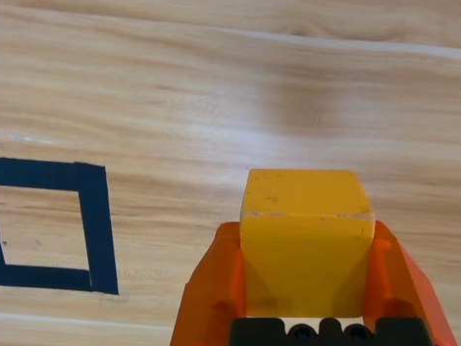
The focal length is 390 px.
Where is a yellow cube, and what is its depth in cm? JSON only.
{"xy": [307, 220], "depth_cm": 12.0}
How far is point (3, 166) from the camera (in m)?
0.25
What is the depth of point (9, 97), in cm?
22.8
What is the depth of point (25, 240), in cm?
27.0
